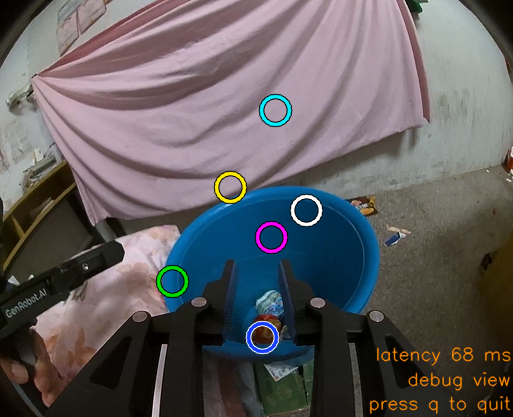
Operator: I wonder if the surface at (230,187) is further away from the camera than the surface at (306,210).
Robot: yes
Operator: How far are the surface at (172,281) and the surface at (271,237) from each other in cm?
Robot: It's about 20.3 cm.
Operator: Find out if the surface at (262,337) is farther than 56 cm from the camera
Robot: no
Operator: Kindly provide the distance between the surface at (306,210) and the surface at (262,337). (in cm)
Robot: I get 27.9 cm.
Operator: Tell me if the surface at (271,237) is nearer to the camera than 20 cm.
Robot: no
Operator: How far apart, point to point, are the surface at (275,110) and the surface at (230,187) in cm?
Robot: Just about 35.3 cm.
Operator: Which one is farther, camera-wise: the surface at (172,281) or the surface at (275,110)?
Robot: the surface at (275,110)
